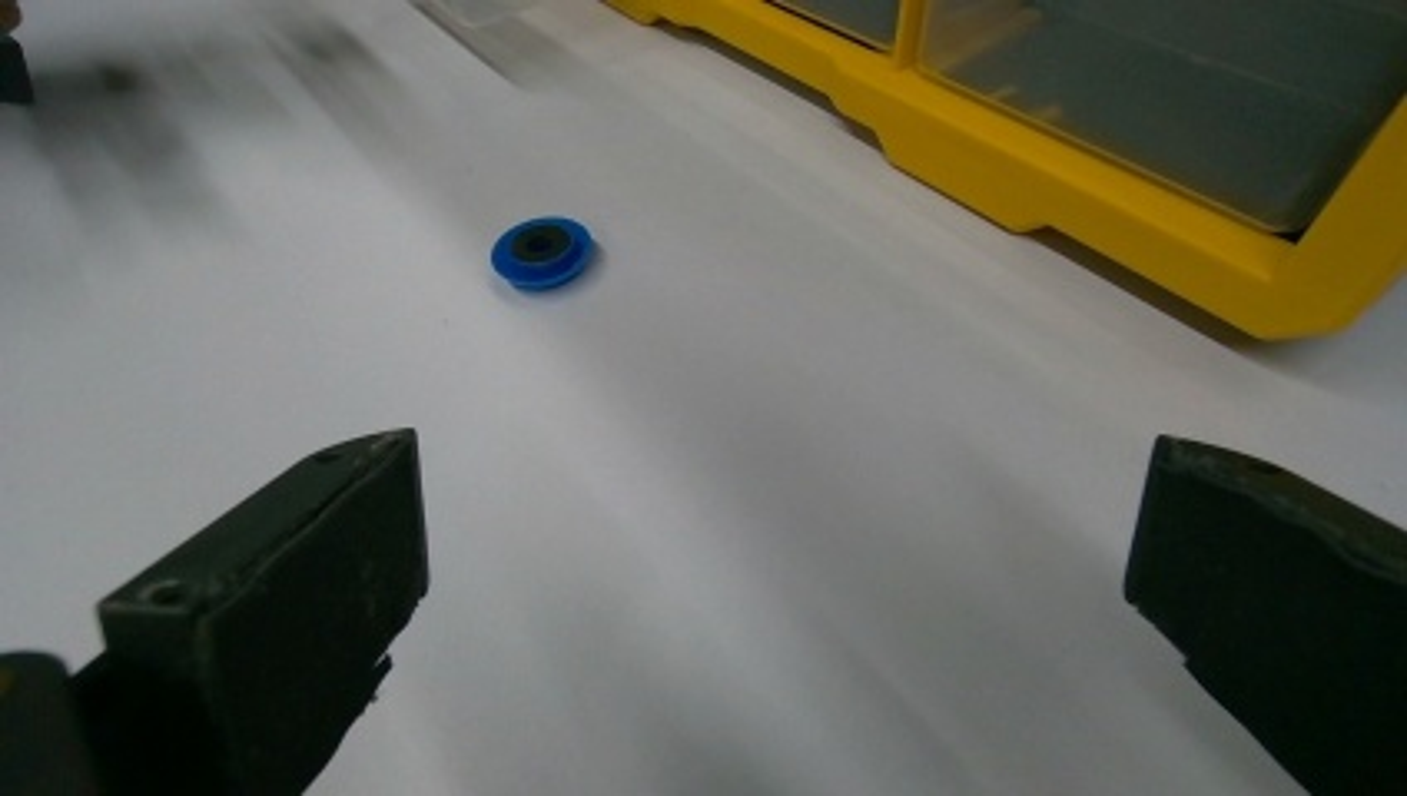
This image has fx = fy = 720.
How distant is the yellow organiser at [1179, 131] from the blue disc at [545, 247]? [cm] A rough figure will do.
17 cm
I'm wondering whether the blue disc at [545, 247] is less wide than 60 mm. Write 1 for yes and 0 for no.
1
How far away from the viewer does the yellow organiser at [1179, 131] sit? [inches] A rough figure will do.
7 in, roughly.
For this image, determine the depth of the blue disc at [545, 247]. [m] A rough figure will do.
Looks like 0.21 m.
